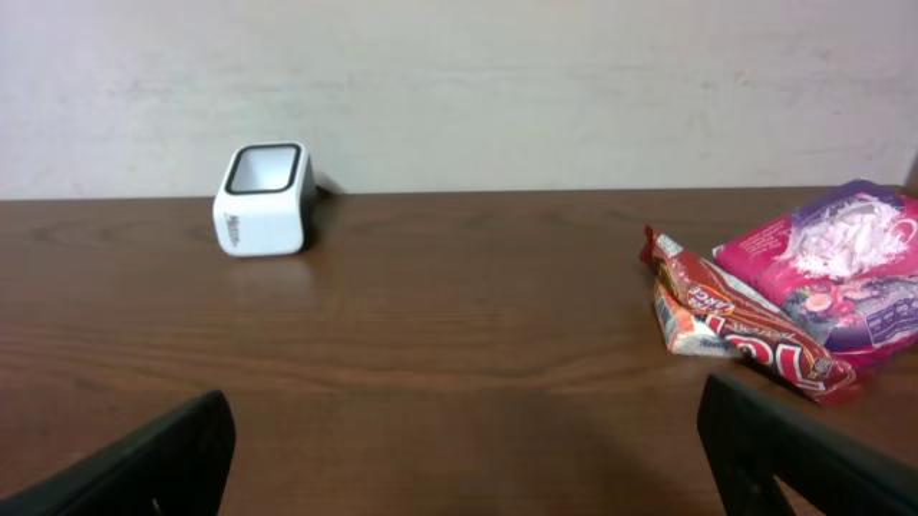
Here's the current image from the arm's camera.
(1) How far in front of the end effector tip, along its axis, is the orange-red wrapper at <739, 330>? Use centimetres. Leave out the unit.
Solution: 19.9
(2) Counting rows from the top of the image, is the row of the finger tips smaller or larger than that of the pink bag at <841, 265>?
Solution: larger
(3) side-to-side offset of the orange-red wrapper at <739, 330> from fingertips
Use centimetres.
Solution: 19.6 to the right
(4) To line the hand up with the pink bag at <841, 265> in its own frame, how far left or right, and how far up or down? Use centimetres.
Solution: 27.3 to the right, then 7.1 down
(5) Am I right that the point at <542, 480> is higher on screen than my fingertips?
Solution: no
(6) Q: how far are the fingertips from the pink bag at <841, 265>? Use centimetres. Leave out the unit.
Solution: 36.0
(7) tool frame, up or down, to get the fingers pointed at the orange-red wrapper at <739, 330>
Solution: down
